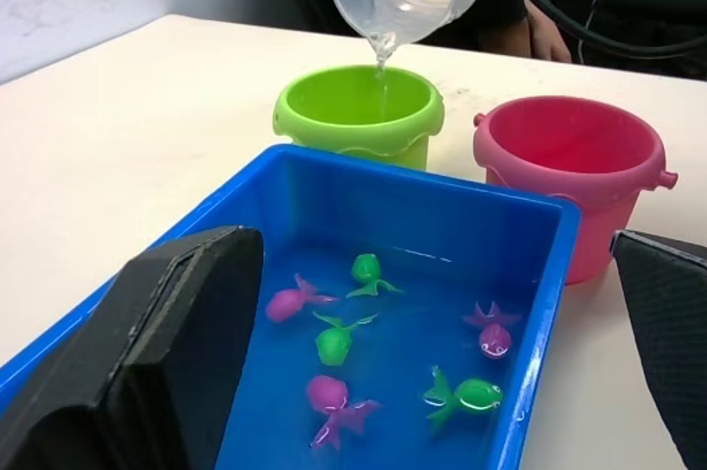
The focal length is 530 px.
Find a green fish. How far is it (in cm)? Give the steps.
Location: (477, 396)
Endpoints: (424, 395), (484, 413)
Size in pixels = sqrt((484 - 424)^2 + (413 - 395)^2) = 63 px
True size ≈ 3.1 cm
Distance from the camera = focal length * true size / size in pixels = 530 * 3.1 / 63 = 26.1 cm
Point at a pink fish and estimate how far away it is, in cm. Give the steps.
Location: (496, 343)
Endpoints: (465, 315), (511, 341)
Size in pixels = sqrt((511 - 465)^2 + (341 - 315)^2) = 53 px
True size ≈ 3.1 cm
Distance from the camera = focal length * true size / size in pixels = 530 * 3.1 / 53 = 31.0 cm
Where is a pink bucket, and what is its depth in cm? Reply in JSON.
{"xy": [585, 152], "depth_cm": 37.0}
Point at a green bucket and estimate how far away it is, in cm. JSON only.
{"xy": [352, 112], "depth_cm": 41.7}
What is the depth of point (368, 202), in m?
0.320
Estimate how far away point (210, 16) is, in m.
0.855
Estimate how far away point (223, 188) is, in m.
0.301
